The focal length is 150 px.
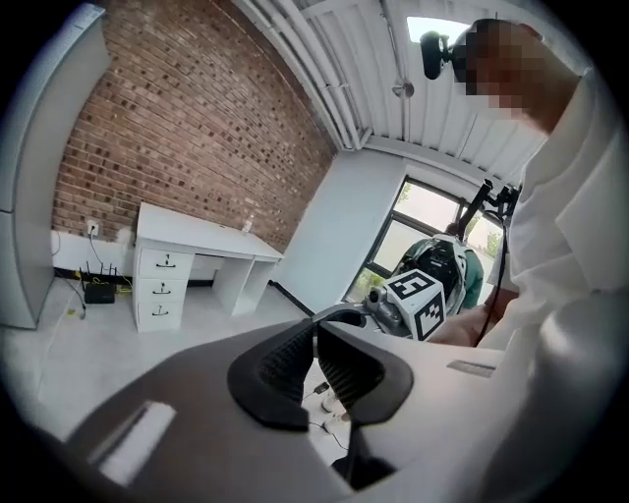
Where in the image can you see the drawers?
(159,287)

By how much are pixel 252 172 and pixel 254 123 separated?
1.635ft

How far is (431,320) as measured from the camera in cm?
15.1

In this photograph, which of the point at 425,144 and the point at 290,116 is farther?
the point at 425,144

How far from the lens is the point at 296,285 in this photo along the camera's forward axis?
2301 mm

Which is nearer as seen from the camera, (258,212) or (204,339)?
(204,339)

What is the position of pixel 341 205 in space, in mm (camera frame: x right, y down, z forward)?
(383, -659, 2123)

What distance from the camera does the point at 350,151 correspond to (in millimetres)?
2157

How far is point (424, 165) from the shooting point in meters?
1.62

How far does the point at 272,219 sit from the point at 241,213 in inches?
18.60

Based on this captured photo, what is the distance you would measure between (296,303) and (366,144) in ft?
8.89

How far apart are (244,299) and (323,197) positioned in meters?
1.81

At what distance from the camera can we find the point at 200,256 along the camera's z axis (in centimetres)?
124.1

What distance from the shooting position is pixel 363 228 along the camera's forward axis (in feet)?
6.42

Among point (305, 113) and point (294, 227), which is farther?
point (294, 227)

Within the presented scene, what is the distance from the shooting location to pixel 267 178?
1.57 metres

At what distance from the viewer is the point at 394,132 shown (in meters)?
1.63

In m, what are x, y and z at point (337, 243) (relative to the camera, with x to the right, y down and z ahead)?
(0.313, -0.102, 2.089)
